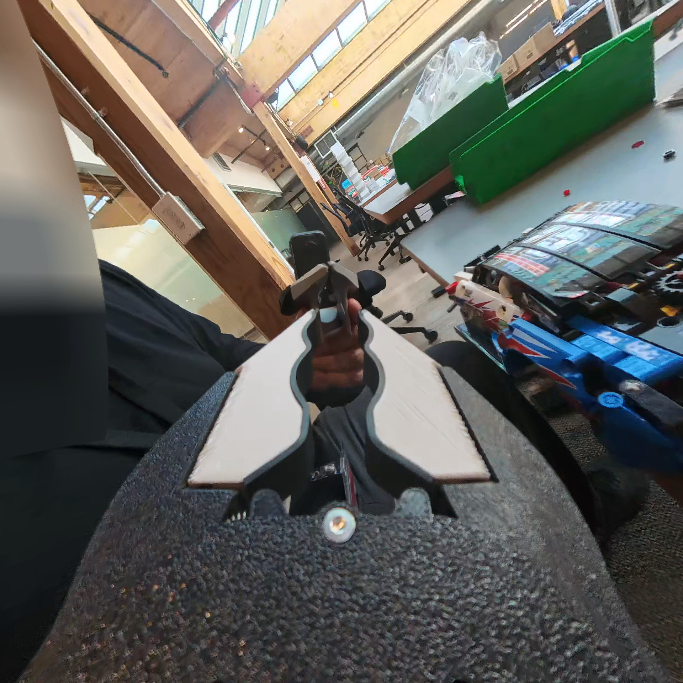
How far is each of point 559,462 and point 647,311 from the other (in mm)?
411

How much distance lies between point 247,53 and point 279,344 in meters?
6.20

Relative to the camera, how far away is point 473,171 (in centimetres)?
53.7

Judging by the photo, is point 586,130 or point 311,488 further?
point 586,130

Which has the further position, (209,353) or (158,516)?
(209,353)

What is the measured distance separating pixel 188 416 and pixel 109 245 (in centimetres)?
327.6

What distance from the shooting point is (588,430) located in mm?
780

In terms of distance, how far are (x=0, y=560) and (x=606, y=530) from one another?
36.75 inches

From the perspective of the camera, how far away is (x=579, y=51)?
7.719ft

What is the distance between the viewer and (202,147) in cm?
488.1

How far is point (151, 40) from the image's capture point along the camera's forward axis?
3.19 metres

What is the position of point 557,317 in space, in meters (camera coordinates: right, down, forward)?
(0.112, -0.012, 0.148)

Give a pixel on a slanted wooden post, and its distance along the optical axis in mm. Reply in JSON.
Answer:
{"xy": [177, 162], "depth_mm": 776}

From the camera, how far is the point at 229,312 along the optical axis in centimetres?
347.5

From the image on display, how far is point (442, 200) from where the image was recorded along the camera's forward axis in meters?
0.79

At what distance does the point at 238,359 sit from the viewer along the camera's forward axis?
18.24 inches

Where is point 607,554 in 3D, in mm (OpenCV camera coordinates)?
(547, 439, 590)

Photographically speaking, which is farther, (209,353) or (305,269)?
(209,353)
